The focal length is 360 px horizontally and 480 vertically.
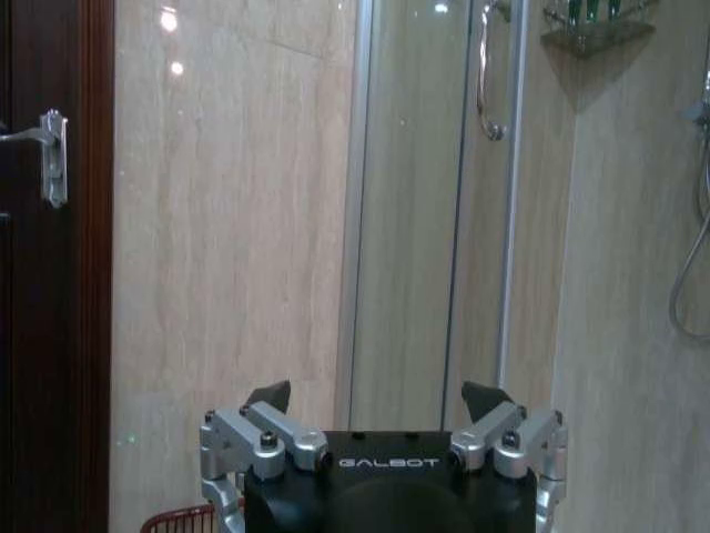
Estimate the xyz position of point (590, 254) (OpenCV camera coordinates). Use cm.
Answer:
(76.0, -3.8, 118.5)

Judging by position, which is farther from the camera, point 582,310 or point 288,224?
point 582,310

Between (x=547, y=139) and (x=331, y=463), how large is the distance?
1.315m

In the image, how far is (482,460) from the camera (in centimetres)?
13.5

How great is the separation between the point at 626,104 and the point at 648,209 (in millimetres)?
260

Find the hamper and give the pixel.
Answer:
[178,518]

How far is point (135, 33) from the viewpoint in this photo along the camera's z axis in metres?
0.708

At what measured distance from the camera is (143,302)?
0.746 metres

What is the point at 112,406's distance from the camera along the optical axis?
73.8 cm

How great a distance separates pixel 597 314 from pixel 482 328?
833 mm

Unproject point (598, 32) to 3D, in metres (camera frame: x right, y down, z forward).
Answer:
(0.751, -0.559, 1.135)

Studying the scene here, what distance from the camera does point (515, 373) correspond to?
1221mm

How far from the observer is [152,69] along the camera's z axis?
0.724 m

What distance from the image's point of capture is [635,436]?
3.430 feet

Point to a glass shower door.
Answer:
(427,200)

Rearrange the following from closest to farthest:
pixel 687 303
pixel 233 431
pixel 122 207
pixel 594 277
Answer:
pixel 233 431, pixel 122 207, pixel 687 303, pixel 594 277

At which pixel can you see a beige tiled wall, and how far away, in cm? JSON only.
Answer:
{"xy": [232, 222], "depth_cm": 80.6}

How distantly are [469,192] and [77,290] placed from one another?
74.1cm

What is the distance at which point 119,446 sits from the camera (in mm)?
748

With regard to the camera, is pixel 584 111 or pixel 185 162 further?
pixel 584 111
